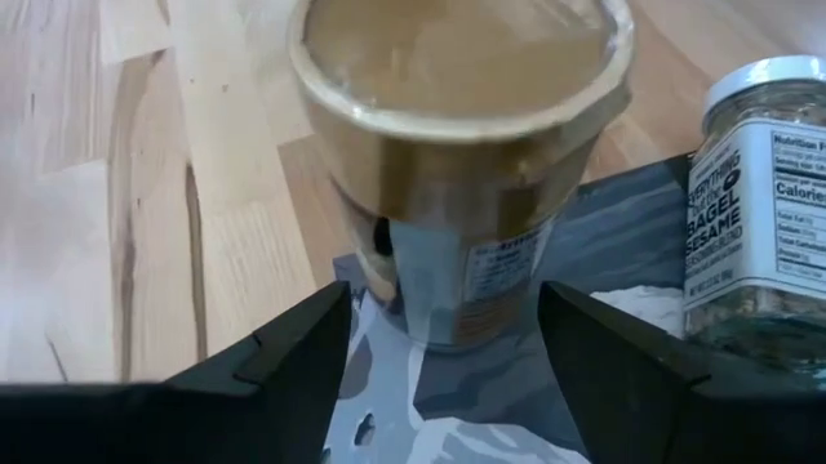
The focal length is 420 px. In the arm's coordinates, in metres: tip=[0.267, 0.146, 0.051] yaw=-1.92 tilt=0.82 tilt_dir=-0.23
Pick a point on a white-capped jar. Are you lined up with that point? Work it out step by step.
White-capped jar: at (755, 242)
Spot straight below the gripper: (448, 302)
Offset right in the picture: about 0.094 m
Offset up in the picture: about 0.023 m
Picture right, in the arm's axes = (cos(yaw), sin(yaw)) = (cos(-1.92), sin(-1.92)) = (-0.342, -0.940)
Picture up, in the arm's axes = (-sin(yaw), cos(yaw)) = (0.940, -0.342)
Move = offset right * picture right + offset up * picture up = 0.094 * (-0.342, -0.940) + 0.023 * (0.940, -0.342) = (-0.011, -0.096) m
Target = tip + move = (0.267, 0.146) + (-0.011, -0.096) = (0.256, 0.050) m
Distance to move = sqrt((-0.011)^2 + (-0.096)^2) = 0.097 m
Lined up (within 0.02 m)? 0.097 >= 0.02, so no
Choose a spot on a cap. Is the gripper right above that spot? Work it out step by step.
Cap: at (802, 66)
Spot straight below the gripper: (448, 302)
Offset right in the picture: about 0.132 m
Offset up in the picture: about 0.092 m
Picture right, in the arm's axes = (cos(yaw), sin(yaw)) = (cos(-1.92), sin(-1.92)) = (-0.342, -0.940)
Picture up, in the arm's axes = (-sin(yaw), cos(yaw)) = (0.940, -0.342)
Move = offset right * picture right + offset up * picture up = 0.132 * (-0.342, -0.940) + 0.092 * (0.940, -0.342) = (0.041, -0.156) m
Target = tip + move = (0.267, 0.146) + (0.041, -0.156) = (0.308, -0.010) m
Distance to move = sqrt(0.041^2 + (-0.156)^2) = 0.161 m
Lined up (within 0.02 m)? 0.161 >= 0.02, so no
